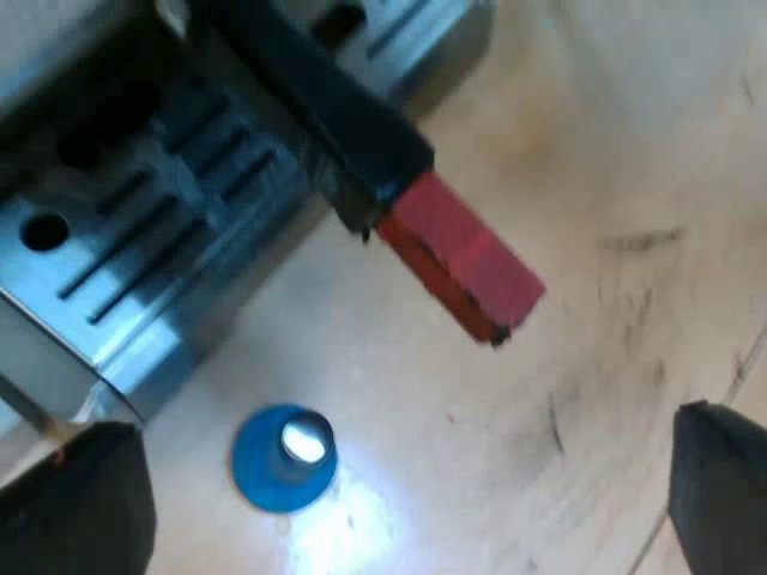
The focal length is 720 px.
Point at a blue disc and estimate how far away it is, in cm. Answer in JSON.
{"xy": [284, 458], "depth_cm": 28.9}
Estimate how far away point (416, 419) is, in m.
0.38
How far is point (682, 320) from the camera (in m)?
0.44
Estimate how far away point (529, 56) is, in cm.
47.6
